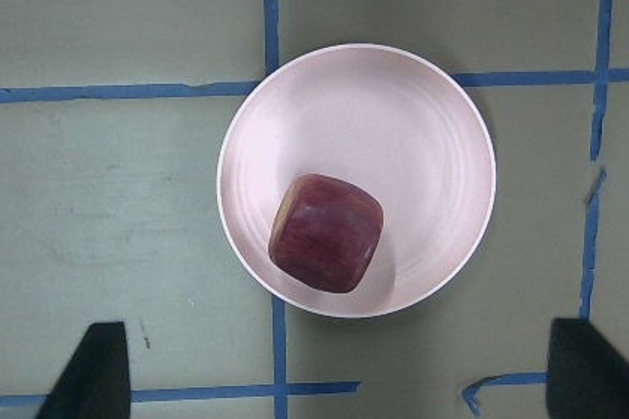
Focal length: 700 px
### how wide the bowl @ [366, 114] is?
Around 19.6 cm

